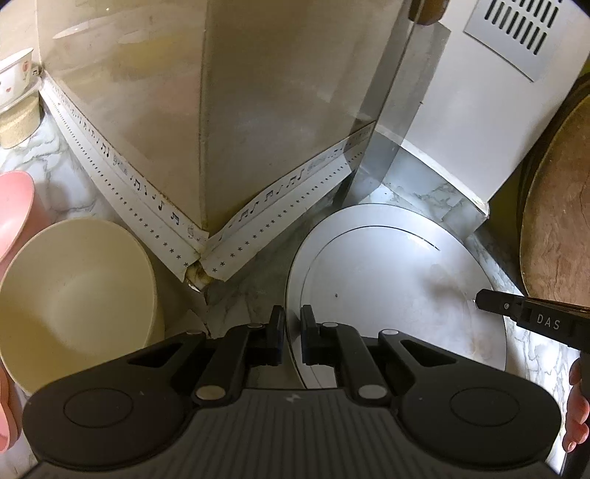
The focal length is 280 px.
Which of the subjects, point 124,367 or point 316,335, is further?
point 316,335

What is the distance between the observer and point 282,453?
41 millimetres

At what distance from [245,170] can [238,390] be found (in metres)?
0.095

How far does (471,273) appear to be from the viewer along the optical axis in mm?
221

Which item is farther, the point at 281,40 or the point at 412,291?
the point at 412,291

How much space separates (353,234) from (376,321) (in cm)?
7.1

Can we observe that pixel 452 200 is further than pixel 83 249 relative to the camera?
Yes

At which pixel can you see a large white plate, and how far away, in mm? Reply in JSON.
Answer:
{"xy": [398, 287], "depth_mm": 219}

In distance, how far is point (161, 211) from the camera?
0.146 meters

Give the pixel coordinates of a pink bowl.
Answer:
(13, 210)

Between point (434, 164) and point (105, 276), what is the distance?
31.8 cm

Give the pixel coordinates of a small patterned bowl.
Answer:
(15,79)

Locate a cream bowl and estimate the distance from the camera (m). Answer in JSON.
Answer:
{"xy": [70, 295], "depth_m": 0.157}

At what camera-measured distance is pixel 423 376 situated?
6.2 centimetres

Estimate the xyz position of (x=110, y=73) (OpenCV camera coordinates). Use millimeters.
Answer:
(-93, -88, 98)

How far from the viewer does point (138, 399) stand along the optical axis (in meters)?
0.051

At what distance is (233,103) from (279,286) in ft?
0.474

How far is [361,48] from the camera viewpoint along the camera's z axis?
12.3 cm

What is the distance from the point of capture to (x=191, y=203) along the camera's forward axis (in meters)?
0.120

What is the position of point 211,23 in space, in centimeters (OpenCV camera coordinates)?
(-2.2, -6.0, 5.4)

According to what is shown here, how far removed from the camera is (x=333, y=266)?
203mm
